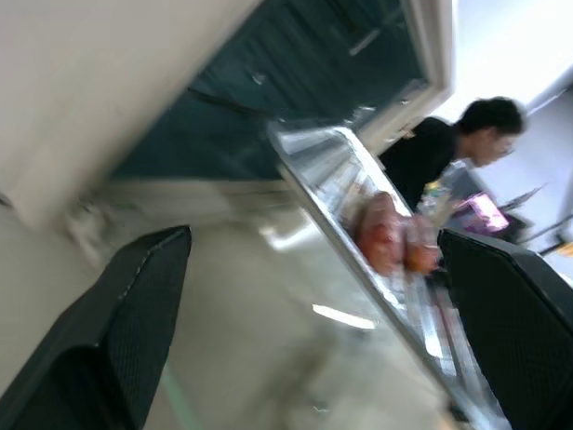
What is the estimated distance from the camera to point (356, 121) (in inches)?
14.83

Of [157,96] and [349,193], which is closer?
[157,96]

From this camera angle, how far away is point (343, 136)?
1.125ft

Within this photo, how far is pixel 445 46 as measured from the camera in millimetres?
281

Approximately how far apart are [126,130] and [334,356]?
0.766ft

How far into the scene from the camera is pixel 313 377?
25.7 cm

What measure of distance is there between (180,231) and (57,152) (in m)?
0.073

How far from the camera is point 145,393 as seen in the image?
71 mm

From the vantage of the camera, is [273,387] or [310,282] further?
[310,282]

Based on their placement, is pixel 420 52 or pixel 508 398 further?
pixel 420 52

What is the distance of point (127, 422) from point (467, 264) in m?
0.080

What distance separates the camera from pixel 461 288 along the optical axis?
89 mm

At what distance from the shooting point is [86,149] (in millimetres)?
131

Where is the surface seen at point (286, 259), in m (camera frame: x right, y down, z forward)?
(0.000, 0.038, 0.312)

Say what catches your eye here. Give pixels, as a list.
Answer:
- person (456, 147)

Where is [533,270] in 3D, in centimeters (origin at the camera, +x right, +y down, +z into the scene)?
(4.8, 1.1, 7.0)

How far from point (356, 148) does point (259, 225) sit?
0.402 feet

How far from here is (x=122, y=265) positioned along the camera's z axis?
7.1cm
